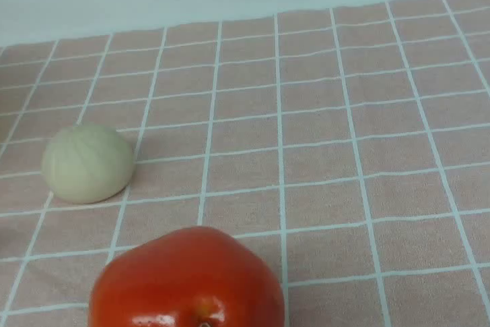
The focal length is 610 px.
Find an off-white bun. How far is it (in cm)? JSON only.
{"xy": [87, 162], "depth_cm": 36.1}
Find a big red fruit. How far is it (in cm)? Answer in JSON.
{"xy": [186, 323], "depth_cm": 22.0}
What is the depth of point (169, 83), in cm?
47.6
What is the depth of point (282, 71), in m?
0.475
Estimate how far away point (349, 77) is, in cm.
46.1
